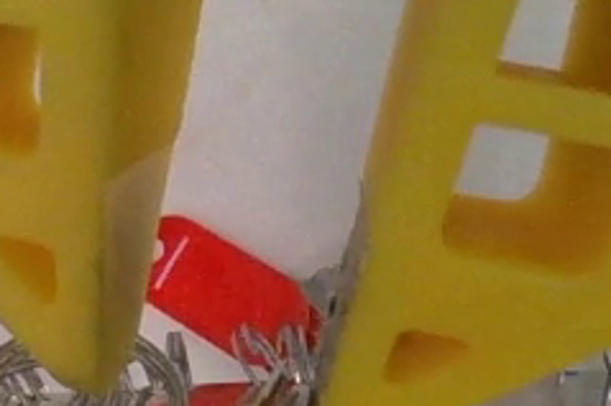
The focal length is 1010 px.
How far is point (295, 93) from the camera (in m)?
0.235
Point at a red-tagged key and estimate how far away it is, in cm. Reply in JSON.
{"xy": [216, 287], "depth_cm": 23.2}
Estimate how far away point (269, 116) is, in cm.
23.7
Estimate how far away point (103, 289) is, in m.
0.076
